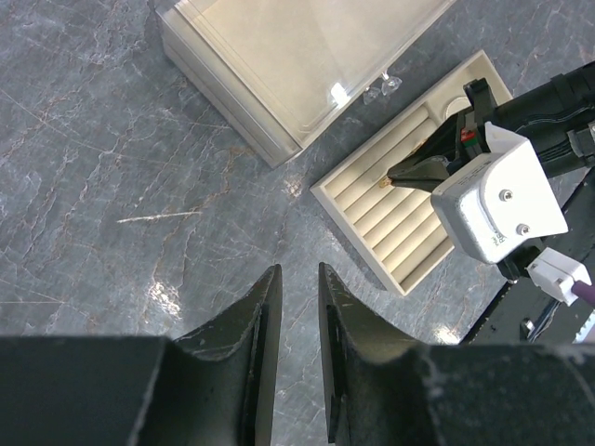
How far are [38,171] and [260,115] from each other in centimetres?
18.4

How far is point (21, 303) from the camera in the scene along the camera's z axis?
281mm

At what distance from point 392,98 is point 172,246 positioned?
25.8 centimetres

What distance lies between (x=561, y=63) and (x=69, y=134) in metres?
0.532

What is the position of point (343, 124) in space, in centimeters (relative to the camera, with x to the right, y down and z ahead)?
(4.0, -9.7, 35.5)

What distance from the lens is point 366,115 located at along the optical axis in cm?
36.2

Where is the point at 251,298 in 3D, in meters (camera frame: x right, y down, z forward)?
(-0.015, 0.021, 0.105)

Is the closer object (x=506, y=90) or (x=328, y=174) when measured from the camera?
(x=328, y=174)

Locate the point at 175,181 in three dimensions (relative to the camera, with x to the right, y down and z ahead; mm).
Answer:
(-109, -37, 313)

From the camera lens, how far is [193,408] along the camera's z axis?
41 millimetres

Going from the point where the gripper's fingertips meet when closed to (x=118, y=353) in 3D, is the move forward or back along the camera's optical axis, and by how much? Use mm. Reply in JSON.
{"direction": "back", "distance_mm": 116}

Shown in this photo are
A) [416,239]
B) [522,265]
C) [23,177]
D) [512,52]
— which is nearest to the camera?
[522,265]

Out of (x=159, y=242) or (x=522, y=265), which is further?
(x=159, y=242)

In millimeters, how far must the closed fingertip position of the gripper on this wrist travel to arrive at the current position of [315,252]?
199

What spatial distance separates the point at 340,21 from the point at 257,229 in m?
0.194

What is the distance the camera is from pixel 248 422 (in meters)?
0.067

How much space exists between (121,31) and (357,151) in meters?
0.226

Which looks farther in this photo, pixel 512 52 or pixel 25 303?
pixel 512 52

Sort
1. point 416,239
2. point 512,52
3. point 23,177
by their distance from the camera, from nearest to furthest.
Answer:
point 23,177 < point 416,239 < point 512,52

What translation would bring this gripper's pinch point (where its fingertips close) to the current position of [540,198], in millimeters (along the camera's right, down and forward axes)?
(110, -30, 15)

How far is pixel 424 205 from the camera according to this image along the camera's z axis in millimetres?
365

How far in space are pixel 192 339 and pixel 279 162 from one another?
0.767 ft

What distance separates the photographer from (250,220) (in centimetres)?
33.0

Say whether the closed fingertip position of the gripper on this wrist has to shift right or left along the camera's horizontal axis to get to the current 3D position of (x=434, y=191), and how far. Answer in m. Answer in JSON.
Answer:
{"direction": "right", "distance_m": 0.067}

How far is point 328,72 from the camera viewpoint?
1.006 feet

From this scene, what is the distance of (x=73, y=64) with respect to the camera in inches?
11.46

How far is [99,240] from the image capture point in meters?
0.296
